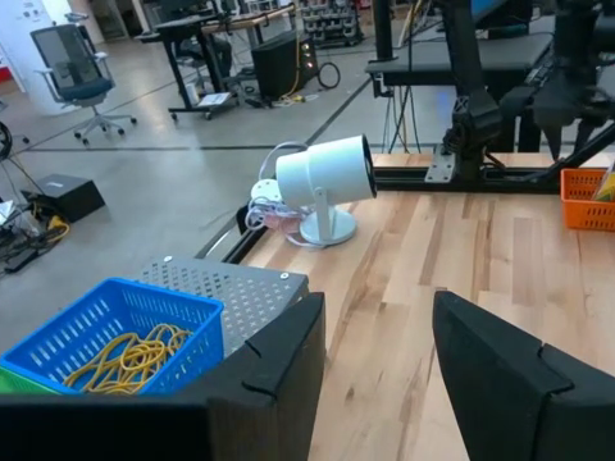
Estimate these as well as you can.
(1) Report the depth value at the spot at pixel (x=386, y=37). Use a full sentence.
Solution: The spot at pixel (x=386, y=37) is at a depth of 119cm.
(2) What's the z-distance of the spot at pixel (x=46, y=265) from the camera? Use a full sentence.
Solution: Relative to the camera, the spot at pixel (x=46, y=265) sits at a depth of 270cm.
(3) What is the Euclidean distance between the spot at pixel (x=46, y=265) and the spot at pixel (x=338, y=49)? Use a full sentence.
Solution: The real-world distance between the spot at pixel (x=46, y=265) and the spot at pixel (x=338, y=49) is approximately 496cm.
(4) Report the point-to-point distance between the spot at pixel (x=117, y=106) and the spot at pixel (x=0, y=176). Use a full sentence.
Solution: Measured in 3D, the distance from the spot at pixel (x=117, y=106) to the spot at pixel (x=0, y=176) is 200cm.
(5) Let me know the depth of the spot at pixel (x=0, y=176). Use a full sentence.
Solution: The spot at pixel (x=0, y=176) is at a depth of 396cm.
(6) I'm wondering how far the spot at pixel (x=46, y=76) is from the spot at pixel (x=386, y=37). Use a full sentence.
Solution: Going straight from the spot at pixel (x=386, y=37) to the spot at pixel (x=46, y=76) covers 469cm.
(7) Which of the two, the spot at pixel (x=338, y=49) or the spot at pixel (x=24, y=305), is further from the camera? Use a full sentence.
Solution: Of the spot at pixel (x=338, y=49) and the spot at pixel (x=24, y=305), the one sitting further away is the spot at pixel (x=338, y=49).
